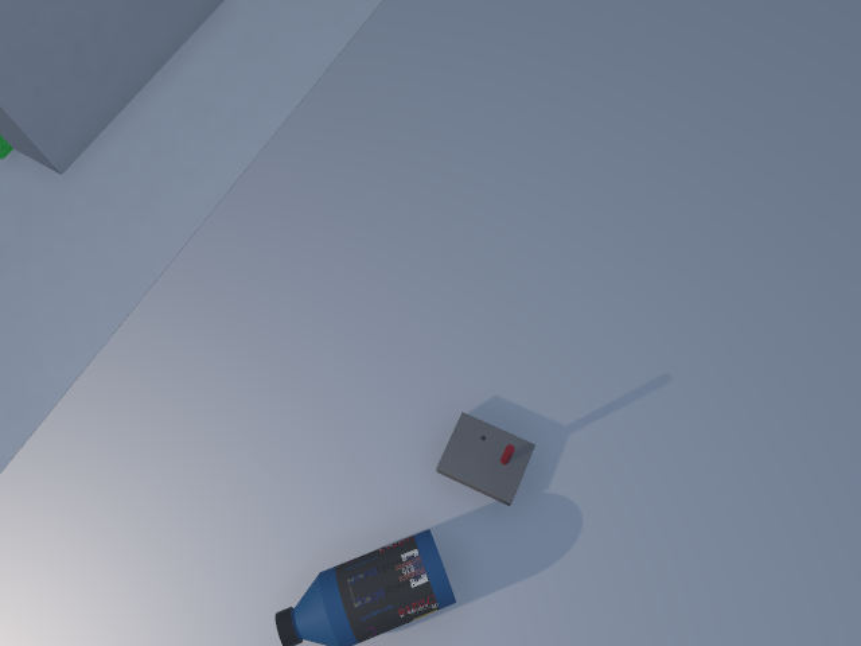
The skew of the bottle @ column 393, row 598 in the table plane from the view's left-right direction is 21 deg.
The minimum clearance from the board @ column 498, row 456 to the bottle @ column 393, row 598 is 54 mm.
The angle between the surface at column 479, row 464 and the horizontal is 0 deg.
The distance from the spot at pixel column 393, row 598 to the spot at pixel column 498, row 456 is 159 mm.
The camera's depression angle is 67 deg.
